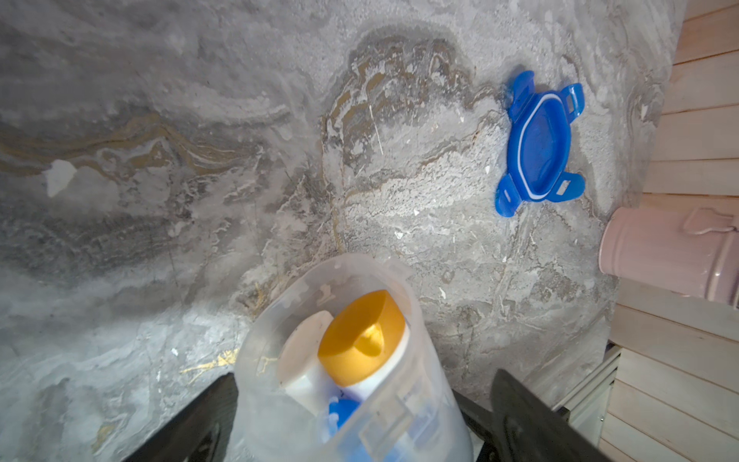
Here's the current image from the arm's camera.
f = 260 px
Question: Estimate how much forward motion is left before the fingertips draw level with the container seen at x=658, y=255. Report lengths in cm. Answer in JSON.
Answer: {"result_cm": 19.2}

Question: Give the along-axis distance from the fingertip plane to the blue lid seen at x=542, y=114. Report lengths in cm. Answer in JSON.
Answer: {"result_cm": 17.7}

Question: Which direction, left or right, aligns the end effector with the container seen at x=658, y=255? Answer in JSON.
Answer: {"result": "right"}

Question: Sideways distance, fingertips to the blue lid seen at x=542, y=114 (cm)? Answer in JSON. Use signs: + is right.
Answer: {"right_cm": 15.3}

